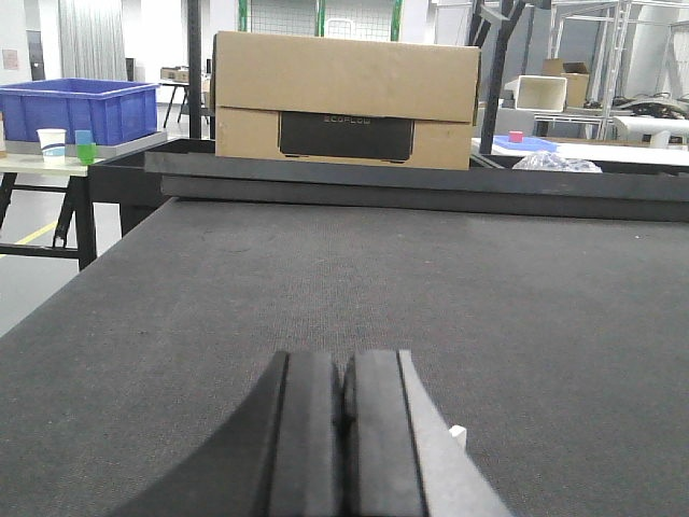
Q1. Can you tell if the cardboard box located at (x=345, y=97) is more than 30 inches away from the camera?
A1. yes

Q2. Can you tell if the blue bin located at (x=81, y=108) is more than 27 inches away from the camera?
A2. yes

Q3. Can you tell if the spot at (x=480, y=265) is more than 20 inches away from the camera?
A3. yes

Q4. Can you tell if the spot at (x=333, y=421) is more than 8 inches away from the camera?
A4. no

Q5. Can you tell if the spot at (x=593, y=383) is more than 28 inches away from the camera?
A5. no

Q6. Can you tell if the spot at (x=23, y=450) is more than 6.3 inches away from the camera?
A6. yes

